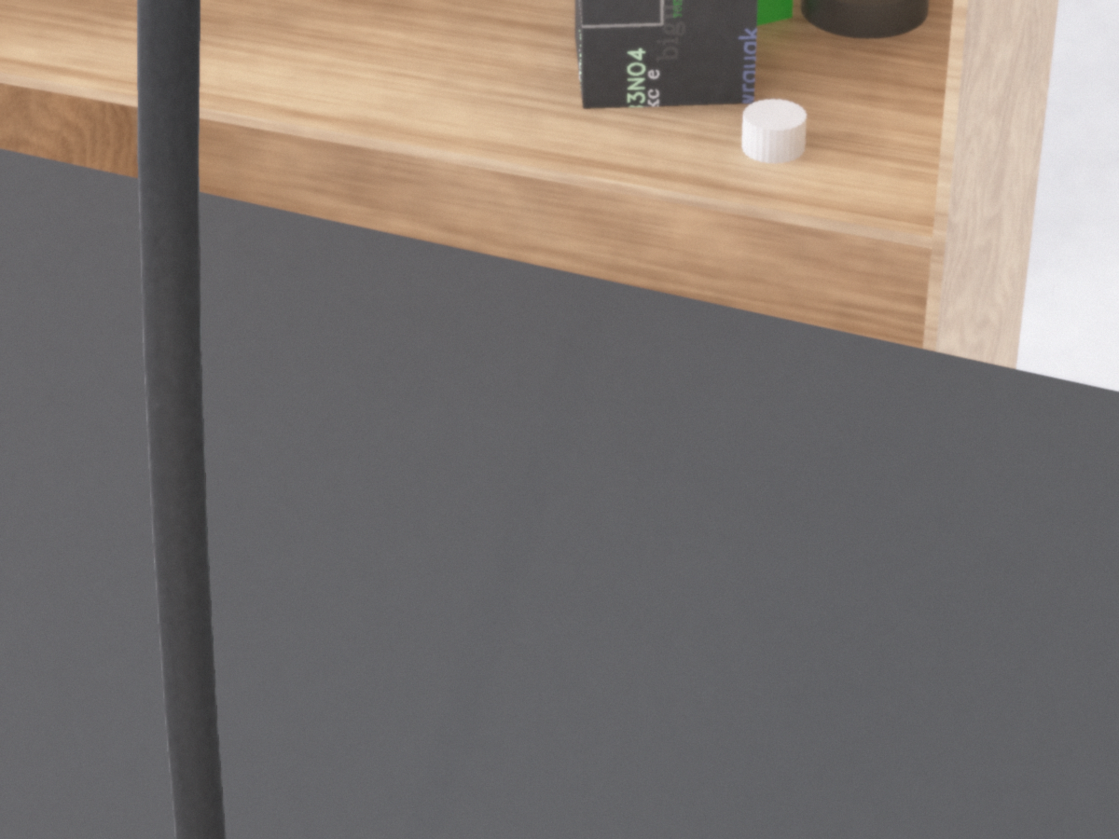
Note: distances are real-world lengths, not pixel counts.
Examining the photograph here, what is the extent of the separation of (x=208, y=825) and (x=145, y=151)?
130 mm

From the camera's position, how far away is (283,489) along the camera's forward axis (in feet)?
2.55

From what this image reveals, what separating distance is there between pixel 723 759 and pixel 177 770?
0.27m

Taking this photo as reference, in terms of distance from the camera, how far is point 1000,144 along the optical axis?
4.141ft

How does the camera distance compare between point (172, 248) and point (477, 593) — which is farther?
point (477, 593)

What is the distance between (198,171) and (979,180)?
889mm

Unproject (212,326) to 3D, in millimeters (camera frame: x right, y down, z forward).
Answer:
(-114, -30, 847)

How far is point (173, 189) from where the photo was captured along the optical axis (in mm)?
368

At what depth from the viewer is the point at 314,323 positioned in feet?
2.78

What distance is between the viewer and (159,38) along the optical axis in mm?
355

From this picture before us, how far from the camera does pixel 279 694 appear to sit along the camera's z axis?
27.67 inches

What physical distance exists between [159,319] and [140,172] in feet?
0.08

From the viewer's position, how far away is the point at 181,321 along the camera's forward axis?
1.251 ft

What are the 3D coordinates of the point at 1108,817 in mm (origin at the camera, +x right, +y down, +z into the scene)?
(140, 102, 662)

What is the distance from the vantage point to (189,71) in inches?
14.15

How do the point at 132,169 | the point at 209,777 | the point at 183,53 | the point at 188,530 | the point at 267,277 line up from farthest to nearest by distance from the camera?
1. the point at 132,169
2. the point at 267,277
3. the point at 209,777
4. the point at 188,530
5. the point at 183,53

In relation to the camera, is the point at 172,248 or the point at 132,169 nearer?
the point at 172,248

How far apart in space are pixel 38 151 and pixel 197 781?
3.732 feet

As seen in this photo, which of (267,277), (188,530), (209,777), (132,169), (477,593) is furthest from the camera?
(132,169)

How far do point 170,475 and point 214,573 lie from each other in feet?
1.16

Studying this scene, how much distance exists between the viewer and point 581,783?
2.212 ft

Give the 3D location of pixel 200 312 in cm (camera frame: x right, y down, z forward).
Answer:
(-5.3, -1.6, 38.5)

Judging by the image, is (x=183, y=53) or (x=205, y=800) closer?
(x=183, y=53)
